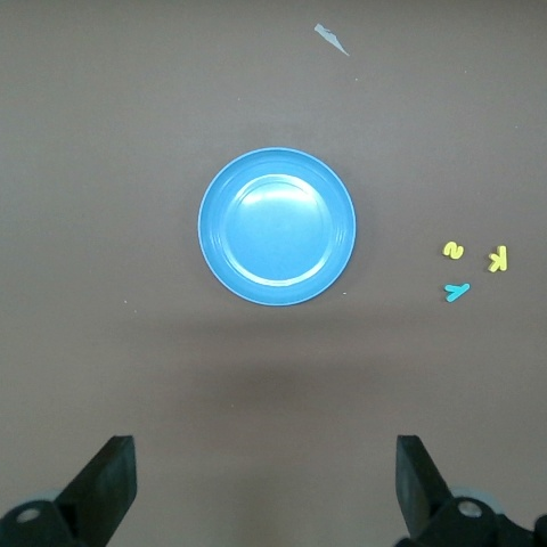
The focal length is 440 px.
fingertips to the blue plate seen at <277, 213> (centimeters):
42.6
